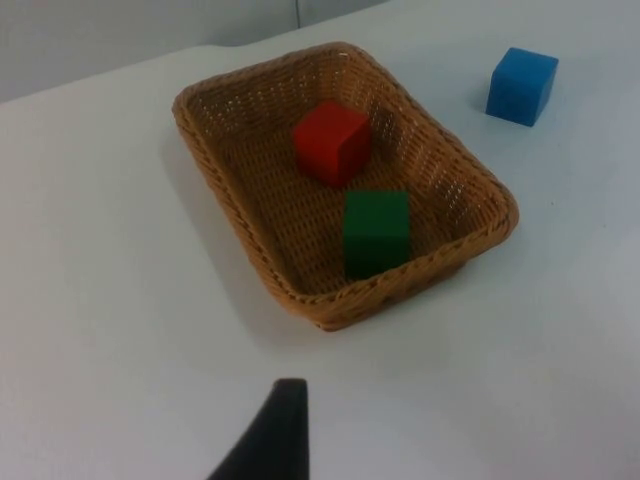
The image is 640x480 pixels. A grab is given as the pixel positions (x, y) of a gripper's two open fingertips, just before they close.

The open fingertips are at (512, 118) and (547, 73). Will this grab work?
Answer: Yes

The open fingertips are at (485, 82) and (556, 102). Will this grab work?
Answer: Yes

